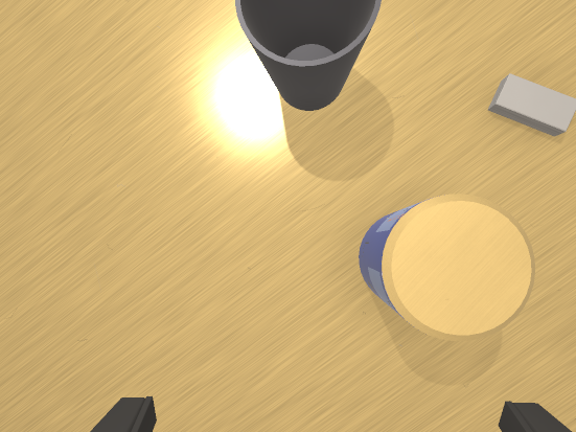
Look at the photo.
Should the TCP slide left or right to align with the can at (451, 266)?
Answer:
right
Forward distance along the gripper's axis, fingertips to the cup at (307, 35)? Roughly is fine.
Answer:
roughly 26 cm
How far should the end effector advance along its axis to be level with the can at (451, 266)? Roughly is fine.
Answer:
roughly 10 cm
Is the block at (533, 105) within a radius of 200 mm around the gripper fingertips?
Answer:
no
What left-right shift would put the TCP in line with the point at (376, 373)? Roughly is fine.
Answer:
right by 6 cm
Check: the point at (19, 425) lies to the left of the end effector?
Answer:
yes
